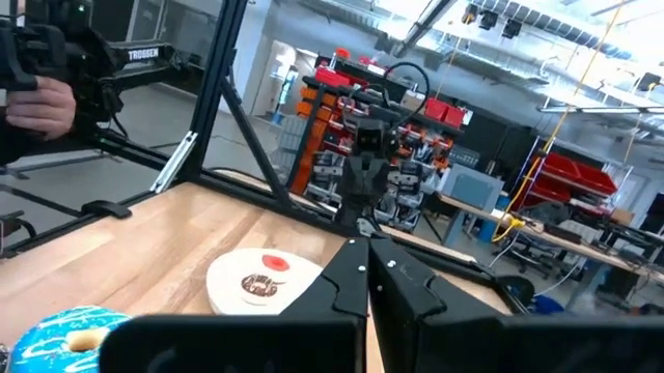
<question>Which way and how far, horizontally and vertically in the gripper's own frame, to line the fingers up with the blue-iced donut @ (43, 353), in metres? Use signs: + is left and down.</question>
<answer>[0.222, 0.141]</answer>
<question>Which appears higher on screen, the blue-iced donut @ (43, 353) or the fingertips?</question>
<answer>the fingertips</answer>
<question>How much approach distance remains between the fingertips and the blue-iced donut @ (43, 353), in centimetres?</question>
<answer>8.6</answer>
